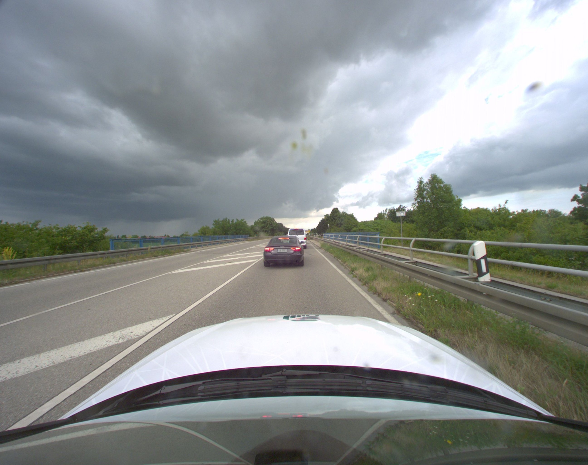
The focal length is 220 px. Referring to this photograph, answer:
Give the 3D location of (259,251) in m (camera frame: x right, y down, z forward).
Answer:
(-3.31, 1.68, 18.67)

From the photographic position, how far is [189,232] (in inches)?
1786

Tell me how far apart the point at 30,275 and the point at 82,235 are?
718 centimetres

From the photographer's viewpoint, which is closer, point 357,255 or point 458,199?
point 357,255

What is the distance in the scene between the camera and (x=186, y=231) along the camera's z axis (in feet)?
145

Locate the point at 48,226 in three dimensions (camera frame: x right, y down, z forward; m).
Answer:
(-15.35, -0.25, 13.53)

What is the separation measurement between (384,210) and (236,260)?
221 feet

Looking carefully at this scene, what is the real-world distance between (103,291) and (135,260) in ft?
25.6

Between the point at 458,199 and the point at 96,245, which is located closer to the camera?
the point at 458,199

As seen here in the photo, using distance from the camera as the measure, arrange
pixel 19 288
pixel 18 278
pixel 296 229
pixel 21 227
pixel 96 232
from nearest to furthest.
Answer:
pixel 19 288 → pixel 18 278 → pixel 21 227 → pixel 96 232 → pixel 296 229

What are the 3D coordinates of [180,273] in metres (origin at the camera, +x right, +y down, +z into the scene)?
(-4.66, 1.64, 8.76)

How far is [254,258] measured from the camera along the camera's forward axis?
13.2 m

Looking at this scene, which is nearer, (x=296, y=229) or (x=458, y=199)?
(x=458, y=199)

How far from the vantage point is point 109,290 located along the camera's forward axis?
617cm

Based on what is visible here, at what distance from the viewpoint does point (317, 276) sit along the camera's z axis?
24.6ft

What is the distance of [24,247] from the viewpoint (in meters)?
10.2

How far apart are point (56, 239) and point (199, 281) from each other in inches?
505

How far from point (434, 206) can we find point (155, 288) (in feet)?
45.4

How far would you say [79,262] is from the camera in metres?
10.1

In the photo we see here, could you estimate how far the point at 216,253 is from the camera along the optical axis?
1739 cm

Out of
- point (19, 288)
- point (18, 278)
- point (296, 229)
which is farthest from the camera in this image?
point (296, 229)

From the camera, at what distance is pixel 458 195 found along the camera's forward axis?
14583 mm

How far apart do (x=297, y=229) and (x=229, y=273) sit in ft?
40.8
